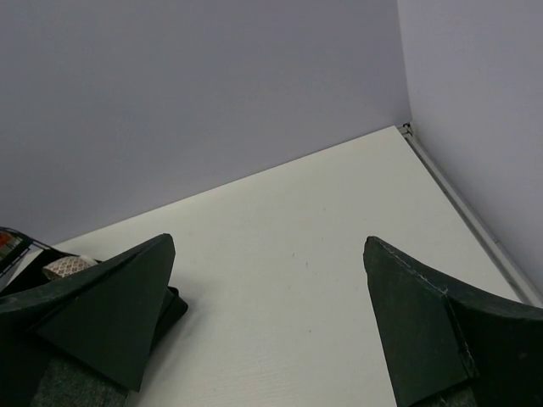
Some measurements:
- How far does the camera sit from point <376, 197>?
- About 25.3 inches from the camera.
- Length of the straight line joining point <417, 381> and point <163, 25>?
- It comes to 27.4 inches.
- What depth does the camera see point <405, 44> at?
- 25.7 inches or so.
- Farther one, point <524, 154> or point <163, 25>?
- The more distant is point <163, 25>.
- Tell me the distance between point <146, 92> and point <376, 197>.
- 20.3 inches
